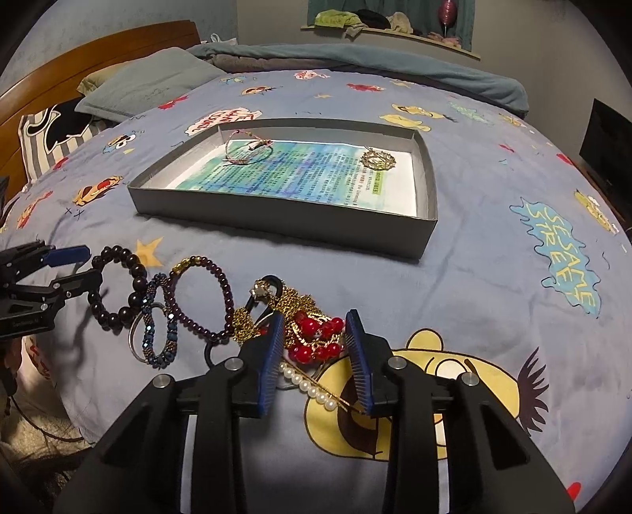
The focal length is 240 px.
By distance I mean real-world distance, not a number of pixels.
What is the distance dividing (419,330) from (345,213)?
0.083 metres

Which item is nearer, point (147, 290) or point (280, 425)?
point (280, 425)

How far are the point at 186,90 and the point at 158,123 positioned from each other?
0.427 metres

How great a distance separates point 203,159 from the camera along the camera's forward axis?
29.7 cm

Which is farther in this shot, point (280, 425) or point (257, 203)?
point (257, 203)

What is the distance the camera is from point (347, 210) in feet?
0.476

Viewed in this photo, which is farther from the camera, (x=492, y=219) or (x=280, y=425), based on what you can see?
(x=492, y=219)

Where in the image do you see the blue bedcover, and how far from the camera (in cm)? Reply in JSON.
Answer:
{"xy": [494, 253], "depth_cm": 16.2}

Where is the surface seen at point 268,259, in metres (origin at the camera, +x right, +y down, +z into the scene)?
(-0.031, 0.000, 0.166)

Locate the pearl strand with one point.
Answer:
(316,390)

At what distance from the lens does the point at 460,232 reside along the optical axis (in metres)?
0.178

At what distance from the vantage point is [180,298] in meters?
0.155

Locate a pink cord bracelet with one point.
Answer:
[249, 152]

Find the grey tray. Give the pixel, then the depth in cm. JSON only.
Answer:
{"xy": [284, 216], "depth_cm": 16.4}

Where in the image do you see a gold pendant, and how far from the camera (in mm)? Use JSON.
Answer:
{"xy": [377, 160], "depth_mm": 259}

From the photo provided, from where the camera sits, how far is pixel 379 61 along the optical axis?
2.662 ft

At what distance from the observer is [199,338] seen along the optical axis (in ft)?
0.455

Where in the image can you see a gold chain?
[292,305]

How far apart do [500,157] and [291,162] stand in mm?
357

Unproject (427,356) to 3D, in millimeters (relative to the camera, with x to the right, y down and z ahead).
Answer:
(64, 55, 119)

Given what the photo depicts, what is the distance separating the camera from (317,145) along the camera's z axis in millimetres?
295

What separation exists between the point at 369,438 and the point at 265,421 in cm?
5.6

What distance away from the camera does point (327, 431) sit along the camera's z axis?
0.103m
